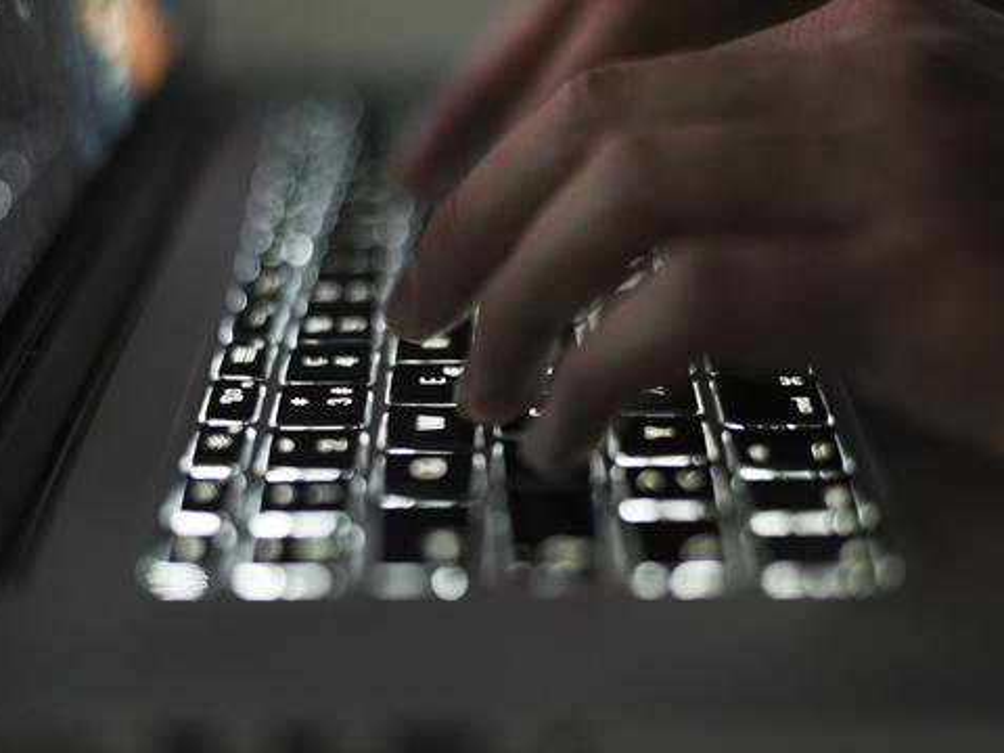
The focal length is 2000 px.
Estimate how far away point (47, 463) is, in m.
0.309
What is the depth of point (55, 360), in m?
0.337
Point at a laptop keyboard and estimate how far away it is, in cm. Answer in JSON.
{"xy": [459, 490], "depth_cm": 29.8}
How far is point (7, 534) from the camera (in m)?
0.292
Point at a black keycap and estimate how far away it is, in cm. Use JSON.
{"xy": [802, 496], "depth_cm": 29.5}
